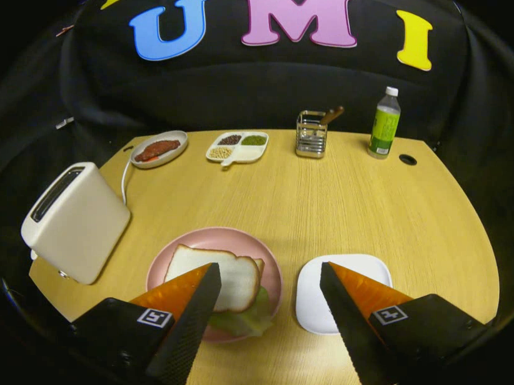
Sweeping across the picture rightward, which of the leafy greens or the green-labelled bottle seen at (384,124) gets touched last?
=> the green-labelled bottle
Where, right or left, would the white square tray seen at (361,265) be in a top-bottom flipped copy of the picture?
=> right
If each object's y is its pixel distance from the top edge of the image, which is farther from zero, the green-labelled bottle seen at (384,124) or the leafy greens?
=> the leafy greens
If a tracker's offset is estimated x minus true x (rightward positive), and it put the estimate on the leafy greens when the truth was the green-labelled bottle seen at (384,124), is the offset negative or positive?
=> negative
